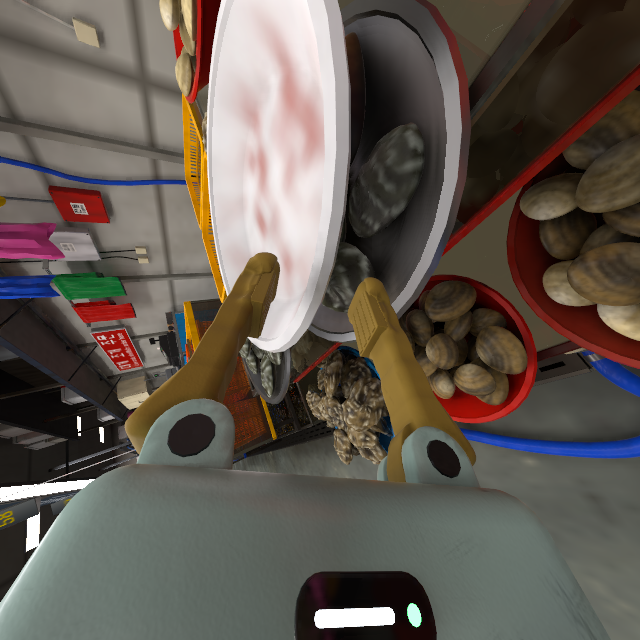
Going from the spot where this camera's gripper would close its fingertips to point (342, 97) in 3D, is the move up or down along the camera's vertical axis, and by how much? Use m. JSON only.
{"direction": "up", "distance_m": 0.081}

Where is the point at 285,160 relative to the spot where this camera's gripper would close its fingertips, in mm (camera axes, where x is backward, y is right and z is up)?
(-81, -30, 131)

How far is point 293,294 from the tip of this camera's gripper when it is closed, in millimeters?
112

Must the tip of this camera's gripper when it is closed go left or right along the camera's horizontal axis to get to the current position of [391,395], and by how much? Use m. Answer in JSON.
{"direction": "right", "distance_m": 0.030}

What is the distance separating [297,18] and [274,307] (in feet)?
0.710

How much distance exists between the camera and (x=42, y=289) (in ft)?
5.260

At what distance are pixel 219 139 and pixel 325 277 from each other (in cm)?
27.9

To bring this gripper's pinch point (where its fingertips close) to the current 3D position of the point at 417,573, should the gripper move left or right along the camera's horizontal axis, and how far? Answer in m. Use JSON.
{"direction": "right", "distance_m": 0.017}

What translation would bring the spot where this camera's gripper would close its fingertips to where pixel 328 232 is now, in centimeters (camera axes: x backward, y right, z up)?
(1.3, 0.7, 2.8)

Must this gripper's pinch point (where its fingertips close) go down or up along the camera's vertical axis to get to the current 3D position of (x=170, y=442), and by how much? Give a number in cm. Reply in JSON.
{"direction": "down", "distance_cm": 4.3}

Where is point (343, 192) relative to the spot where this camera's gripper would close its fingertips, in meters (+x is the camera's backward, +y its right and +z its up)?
(0.021, 0.014, 0.045)

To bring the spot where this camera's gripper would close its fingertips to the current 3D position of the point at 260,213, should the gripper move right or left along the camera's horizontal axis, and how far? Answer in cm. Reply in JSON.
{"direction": "left", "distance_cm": 7.0}

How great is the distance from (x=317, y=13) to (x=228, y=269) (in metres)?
0.275

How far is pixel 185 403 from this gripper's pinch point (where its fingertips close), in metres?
0.092

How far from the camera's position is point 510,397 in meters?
0.445

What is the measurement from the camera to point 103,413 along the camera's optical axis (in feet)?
14.201

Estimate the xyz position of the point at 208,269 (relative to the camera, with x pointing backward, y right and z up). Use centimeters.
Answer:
(-274.7, -132.2, 59.9)

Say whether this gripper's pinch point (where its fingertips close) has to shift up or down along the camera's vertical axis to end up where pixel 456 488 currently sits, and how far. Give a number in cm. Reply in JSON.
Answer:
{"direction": "down", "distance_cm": 5.3}

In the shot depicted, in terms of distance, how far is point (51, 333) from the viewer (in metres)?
2.629

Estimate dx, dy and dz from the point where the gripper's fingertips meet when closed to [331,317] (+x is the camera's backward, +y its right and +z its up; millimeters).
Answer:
(-169, 17, -14)
